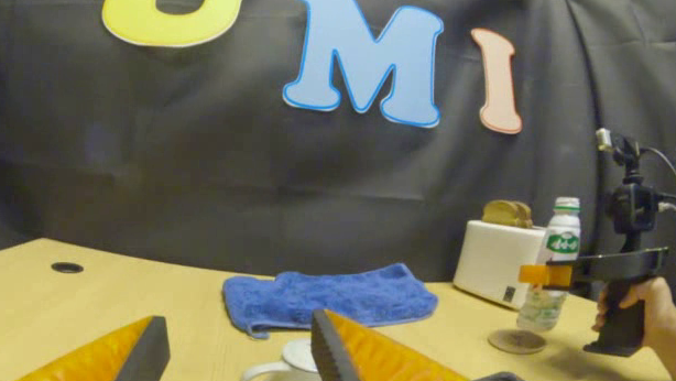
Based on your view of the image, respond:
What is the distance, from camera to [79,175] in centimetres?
56.5

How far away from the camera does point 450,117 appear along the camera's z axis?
79.2cm

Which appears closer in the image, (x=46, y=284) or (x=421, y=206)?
(x=46, y=284)

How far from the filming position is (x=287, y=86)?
26.72 inches

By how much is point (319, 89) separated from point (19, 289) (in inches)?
26.57

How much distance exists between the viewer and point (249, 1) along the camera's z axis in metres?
0.641

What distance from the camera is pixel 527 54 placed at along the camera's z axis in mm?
863

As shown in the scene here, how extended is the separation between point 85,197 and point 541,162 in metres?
1.132

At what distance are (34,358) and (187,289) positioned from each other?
327mm

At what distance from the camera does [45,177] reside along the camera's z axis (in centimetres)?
53.5

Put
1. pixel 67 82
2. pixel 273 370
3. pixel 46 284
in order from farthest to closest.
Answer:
pixel 67 82 → pixel 46 284 → pixel 273 370

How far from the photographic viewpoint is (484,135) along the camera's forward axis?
0.824m

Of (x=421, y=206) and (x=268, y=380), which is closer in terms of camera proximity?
(x=268, y=380)

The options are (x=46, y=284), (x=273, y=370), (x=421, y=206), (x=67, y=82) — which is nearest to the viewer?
(x=273, y=370)

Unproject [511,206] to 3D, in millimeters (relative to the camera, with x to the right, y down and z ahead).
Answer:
(365, 42, 674)

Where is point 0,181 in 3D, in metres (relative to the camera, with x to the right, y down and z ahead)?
(-0.676, -0.007, 0.485)

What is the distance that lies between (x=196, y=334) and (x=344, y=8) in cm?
75.5

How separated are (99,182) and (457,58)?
0.870 metres

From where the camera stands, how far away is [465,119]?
31.66 inches

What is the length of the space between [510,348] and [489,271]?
272 millimetres

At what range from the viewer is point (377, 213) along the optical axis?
2.492ft

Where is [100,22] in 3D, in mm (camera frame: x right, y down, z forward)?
(-461, -394, 530)
